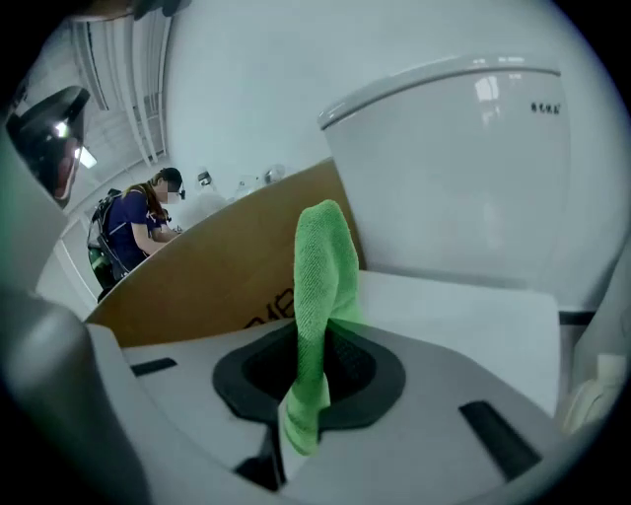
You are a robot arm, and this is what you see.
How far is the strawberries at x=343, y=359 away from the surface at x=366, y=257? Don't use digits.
not in frame
